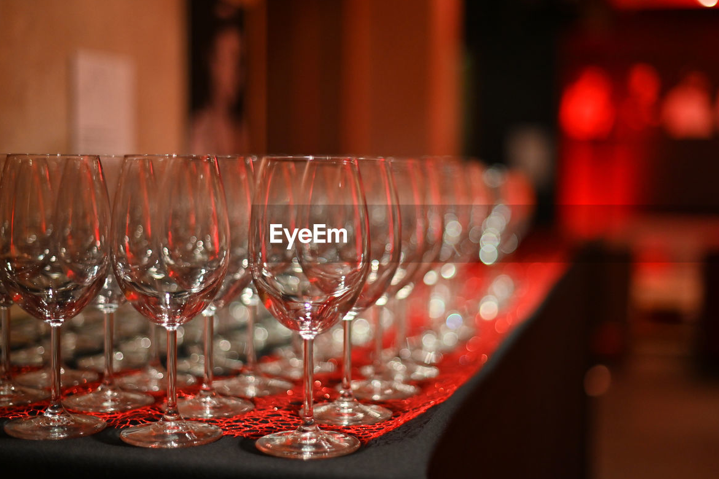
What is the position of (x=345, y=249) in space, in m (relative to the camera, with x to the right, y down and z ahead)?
(-0.01, 0.01, 0.77)

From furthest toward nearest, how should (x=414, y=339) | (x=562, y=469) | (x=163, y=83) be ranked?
(x=163, y=83) → (x=562, y=469) → (x=414, y=339)

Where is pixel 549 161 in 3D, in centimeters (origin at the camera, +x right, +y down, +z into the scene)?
(157, -65, 695)

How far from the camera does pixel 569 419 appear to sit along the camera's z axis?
7.44 ft

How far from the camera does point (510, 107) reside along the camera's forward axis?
6.98 m

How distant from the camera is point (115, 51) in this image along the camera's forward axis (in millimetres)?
2414

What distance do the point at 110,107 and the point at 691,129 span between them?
590 cm

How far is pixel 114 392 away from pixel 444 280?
765 millimetres

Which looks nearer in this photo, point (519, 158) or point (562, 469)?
point (562, 469)

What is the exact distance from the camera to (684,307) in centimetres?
594

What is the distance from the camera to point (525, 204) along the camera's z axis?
2377mm

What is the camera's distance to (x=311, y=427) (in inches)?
30.3

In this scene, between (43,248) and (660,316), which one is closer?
(43,248)

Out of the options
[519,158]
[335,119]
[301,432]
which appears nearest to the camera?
[301,432]

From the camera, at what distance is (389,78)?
18.2ft

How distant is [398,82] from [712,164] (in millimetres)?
3004

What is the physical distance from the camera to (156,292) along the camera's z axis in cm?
77

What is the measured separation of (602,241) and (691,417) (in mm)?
1460

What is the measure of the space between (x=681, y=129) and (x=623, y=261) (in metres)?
2.03

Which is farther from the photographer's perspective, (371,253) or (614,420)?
(614,420)

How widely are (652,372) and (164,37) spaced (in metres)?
4.16

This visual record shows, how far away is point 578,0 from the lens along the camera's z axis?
4.72 metres

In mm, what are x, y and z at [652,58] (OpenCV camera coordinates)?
(2517, -1556, 7187)
